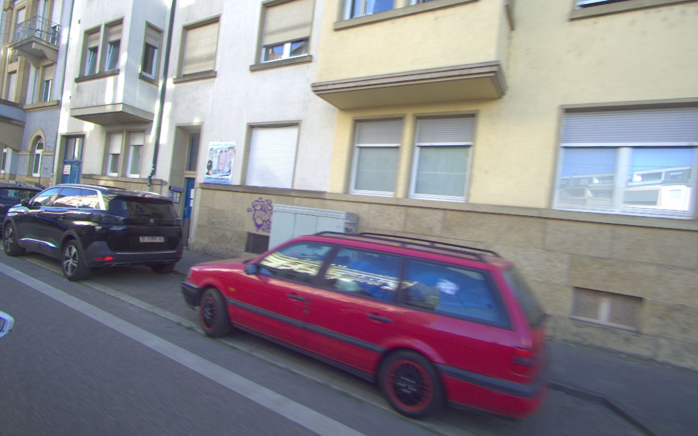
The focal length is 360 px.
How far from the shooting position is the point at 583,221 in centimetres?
572

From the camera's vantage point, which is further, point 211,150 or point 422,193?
point 211,150

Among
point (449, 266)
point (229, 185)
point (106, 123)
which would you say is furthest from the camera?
point (106, 123)

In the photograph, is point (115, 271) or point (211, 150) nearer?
point (115, 271)

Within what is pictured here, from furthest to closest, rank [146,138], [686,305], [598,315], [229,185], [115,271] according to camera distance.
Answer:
1. [146,138]
2. [229,185]
3. [115,271]
4. [598,315]
5. [686,305]

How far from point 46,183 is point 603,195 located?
2096 centimetres

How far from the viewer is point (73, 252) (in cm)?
620

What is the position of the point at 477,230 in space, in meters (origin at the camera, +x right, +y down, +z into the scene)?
(2.31, 0.04, 6.52)

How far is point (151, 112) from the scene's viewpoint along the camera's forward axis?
12.1 meters

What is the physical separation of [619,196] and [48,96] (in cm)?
2292

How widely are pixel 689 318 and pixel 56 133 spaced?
21.9 meters

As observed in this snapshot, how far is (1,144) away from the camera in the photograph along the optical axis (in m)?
19.5

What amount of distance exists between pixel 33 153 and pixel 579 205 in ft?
75.4

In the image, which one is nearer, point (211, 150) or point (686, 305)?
point (686, 305)

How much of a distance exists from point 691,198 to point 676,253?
0.85 metres

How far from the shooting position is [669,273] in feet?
16.9

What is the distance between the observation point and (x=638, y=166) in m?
5.65

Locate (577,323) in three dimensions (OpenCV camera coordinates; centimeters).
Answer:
(361, 146, 571)

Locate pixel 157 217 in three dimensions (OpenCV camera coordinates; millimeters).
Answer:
(-3611, -181, 6705)

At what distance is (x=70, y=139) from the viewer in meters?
16.0

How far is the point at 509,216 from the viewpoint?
628 cm

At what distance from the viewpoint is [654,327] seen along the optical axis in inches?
205

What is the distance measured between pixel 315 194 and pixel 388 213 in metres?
1.94
